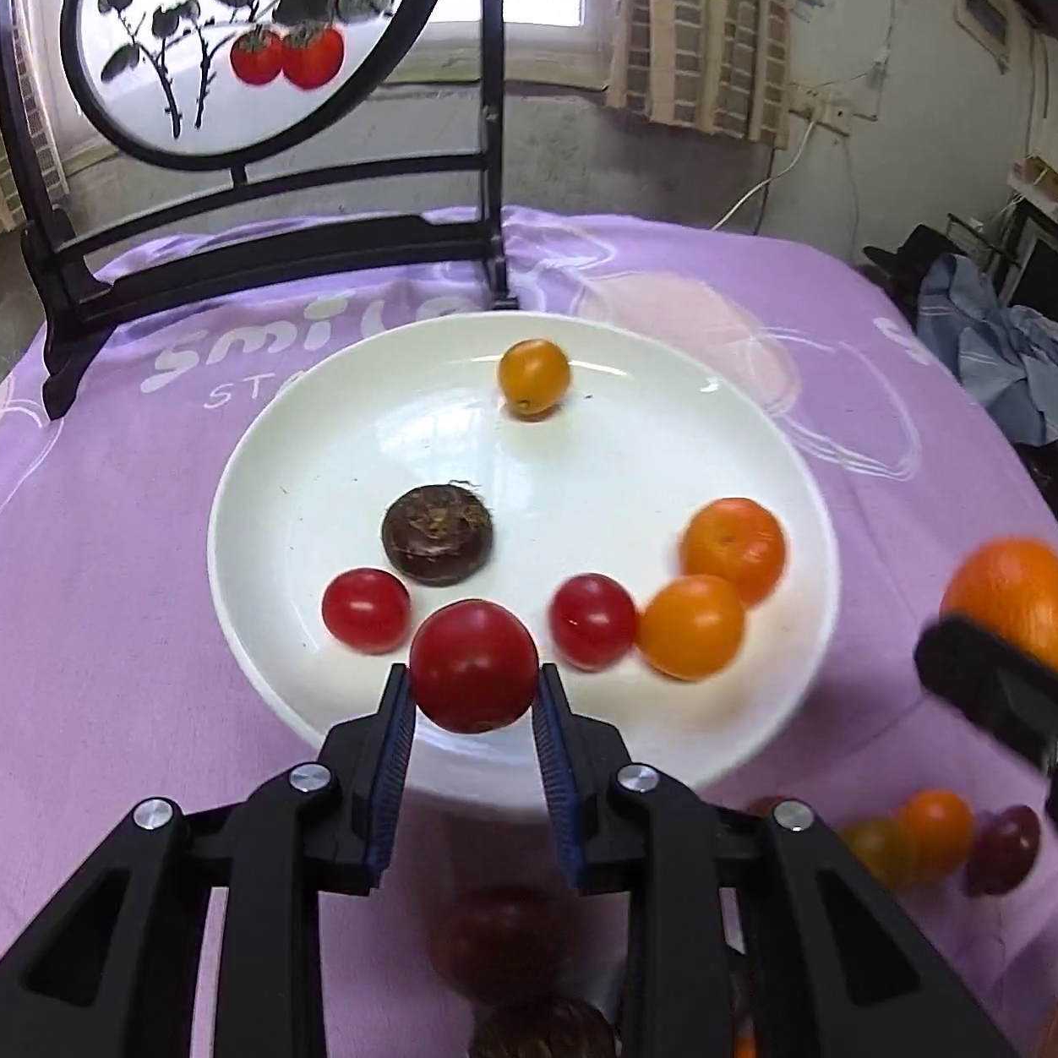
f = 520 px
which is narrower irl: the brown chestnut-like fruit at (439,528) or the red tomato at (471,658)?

red tomato

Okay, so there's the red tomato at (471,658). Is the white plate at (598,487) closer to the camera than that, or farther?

farther

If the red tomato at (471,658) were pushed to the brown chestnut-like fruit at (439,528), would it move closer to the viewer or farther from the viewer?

farther

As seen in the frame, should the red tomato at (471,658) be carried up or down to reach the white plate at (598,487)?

up

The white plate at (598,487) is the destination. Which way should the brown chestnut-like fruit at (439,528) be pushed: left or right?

right

